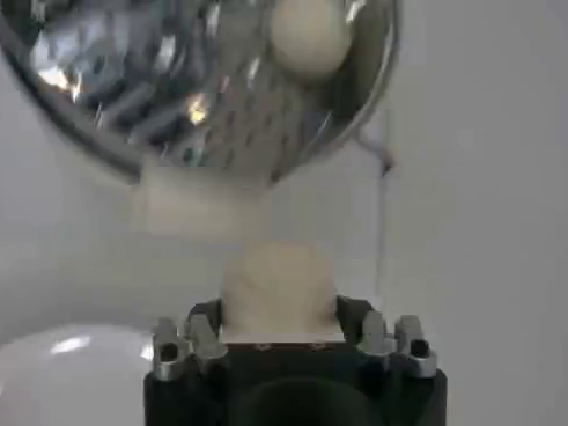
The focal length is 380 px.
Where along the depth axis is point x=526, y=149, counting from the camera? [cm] 67.4 centimeters
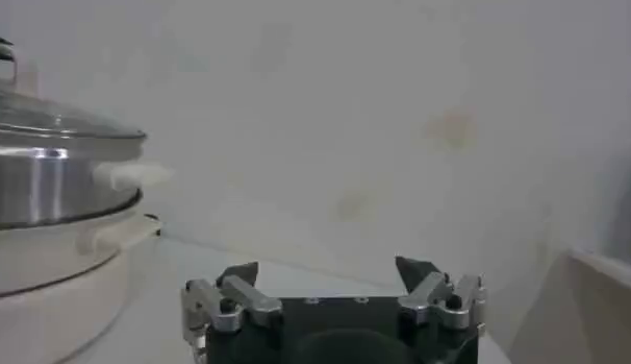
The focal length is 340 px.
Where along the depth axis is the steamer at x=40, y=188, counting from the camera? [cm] 25.8 centimeters
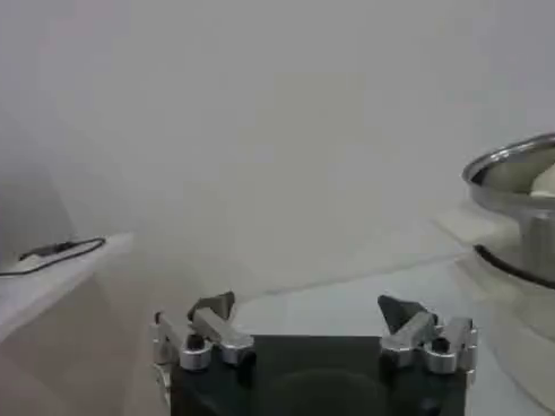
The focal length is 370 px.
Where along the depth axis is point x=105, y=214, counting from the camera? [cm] 77.5 centimeters
